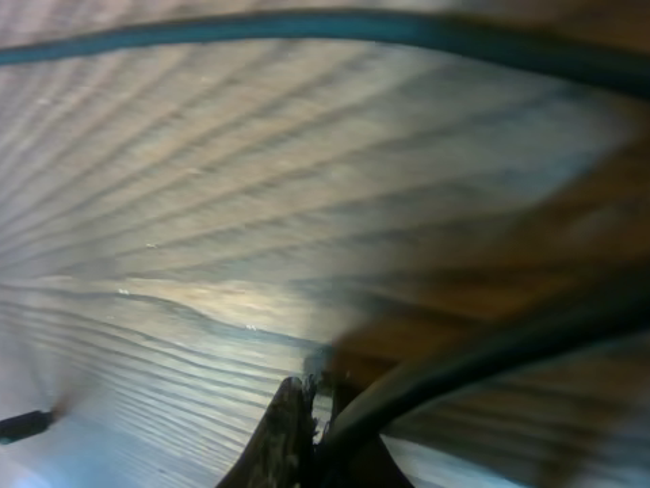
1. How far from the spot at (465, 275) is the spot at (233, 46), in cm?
5.7
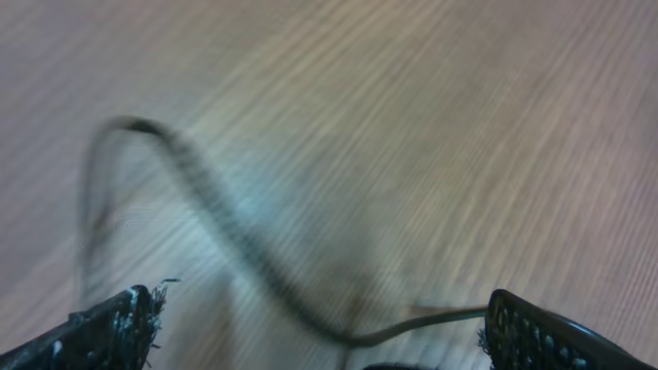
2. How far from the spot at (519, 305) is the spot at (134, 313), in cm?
9.4
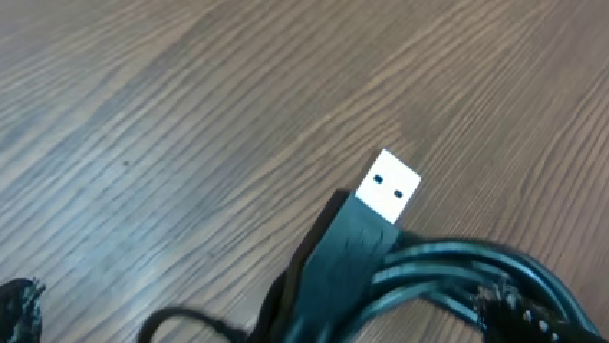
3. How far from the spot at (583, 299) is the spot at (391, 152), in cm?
21.6
